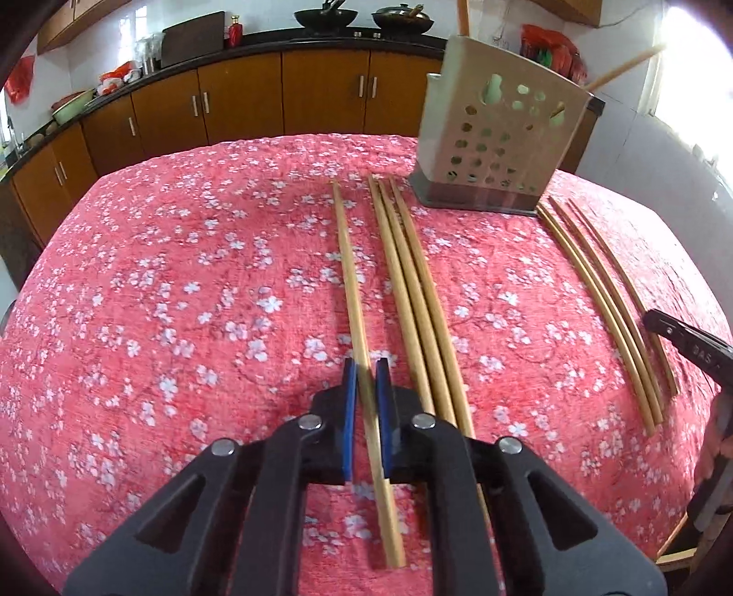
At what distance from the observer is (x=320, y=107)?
3.364 feet

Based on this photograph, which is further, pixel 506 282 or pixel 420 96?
pixel 420 96

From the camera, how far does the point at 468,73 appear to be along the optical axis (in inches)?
4.98

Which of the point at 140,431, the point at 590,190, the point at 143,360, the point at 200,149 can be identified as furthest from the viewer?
the point at 590,190

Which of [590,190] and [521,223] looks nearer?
[521,223]

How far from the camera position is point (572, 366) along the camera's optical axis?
135 millimetres

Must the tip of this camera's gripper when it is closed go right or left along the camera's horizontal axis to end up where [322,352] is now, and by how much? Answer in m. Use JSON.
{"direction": "left", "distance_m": 0.021}

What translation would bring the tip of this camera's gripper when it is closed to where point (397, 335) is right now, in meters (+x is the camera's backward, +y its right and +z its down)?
(-0.012, 0.017, -0.016)

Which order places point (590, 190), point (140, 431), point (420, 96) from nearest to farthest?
point (140, 431) < point (590, 190) < point (420, 96)

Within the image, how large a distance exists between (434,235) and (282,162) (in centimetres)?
16.9

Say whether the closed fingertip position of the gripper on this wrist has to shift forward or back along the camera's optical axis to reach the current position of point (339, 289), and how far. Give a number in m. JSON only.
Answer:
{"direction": "forward", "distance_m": 0.026}

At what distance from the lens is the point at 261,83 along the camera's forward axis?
2.856ft

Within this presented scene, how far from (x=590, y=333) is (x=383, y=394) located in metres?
0.163

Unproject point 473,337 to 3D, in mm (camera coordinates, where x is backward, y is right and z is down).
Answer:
(-145, 59, 21)

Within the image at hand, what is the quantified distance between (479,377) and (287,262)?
127mm

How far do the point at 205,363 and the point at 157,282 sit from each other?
77 mm

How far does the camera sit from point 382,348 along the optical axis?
13.7cm

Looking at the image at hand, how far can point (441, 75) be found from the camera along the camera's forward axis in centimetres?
14.2

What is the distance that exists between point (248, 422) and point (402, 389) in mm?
69

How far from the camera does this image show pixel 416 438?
0.074m

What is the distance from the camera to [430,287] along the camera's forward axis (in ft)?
0.516

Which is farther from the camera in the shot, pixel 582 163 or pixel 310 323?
pixel 582 163

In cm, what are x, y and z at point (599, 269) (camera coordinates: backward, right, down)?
(-19.8, 22.3, -2.9)

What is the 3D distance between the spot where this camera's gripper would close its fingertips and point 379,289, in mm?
51

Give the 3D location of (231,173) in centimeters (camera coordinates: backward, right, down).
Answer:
(-23.4, -13.1, -12.3)

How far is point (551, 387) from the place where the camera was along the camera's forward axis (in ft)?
0.417

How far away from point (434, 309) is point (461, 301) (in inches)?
0.90
